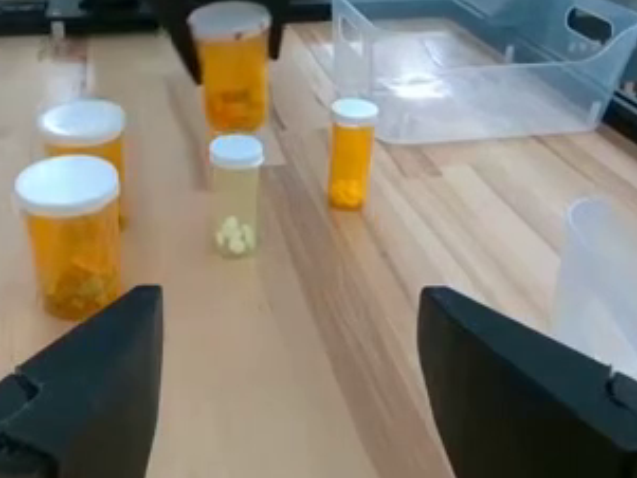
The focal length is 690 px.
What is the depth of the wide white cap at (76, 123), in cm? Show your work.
Real size ≈ 4.4 cm
Opposite edges: (39, 123), (123, 123)
Size in the image = 123 - 39 = 84 px
Depth = focal length · real size / size in the image = 690 · 4.4 / 84 = 36.1 cm
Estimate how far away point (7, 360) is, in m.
0.307
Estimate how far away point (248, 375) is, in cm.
30.0
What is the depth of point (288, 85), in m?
0.589
